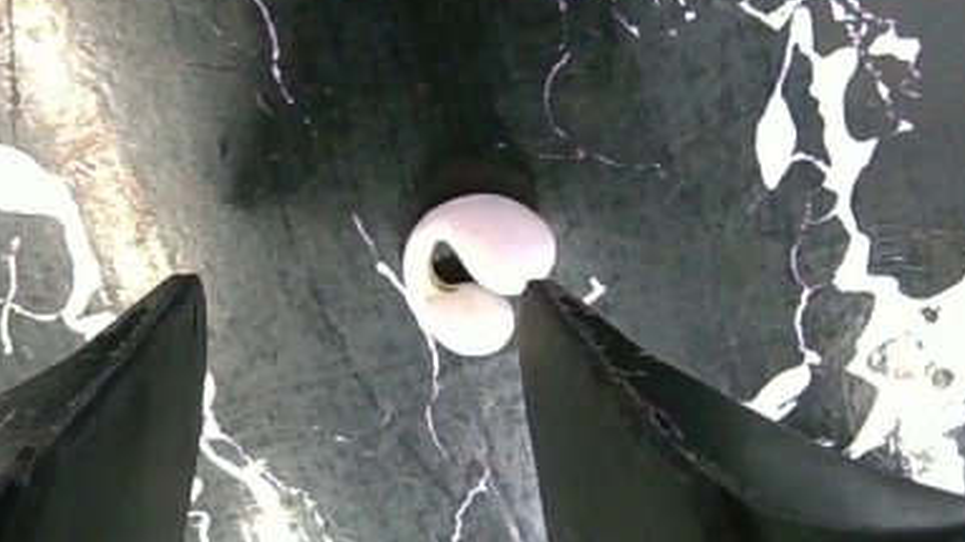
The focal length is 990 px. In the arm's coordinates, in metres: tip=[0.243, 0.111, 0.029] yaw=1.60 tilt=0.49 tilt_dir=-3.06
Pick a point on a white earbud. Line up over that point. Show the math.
White earbud: pixel (500, 240)
Spot straight below the gripper: (361, 240)
Error right in the picture ≈ 0.023 m
Error up in the picture ≈ 0.003 m
Picture right, in the arm's axes = (cos(yaw), sin(yaw)) = (cos(1.60), sin(1.60)) = (-0.029, 1.000)
Picture up, in the arm's axes = (-sin(yaw), cos(yaw)) = (-1.000, -0.029)
Move = error right × picture right + error up × picture up = 0.023 × (-0.029, 1.000) + 0.003 × (-1.000, -0.029) = (-0.004, 0.023) m
Goal = tip + move = (0.243, 0.111) + (-0.004, 0.023) = (0.239, 0.134) m
Length of the move = √((-0.004)² + 0.023²) = 0.023 m
Lined up before the move (within 0.02 m)? 0.023 ≥ 0.02, so no
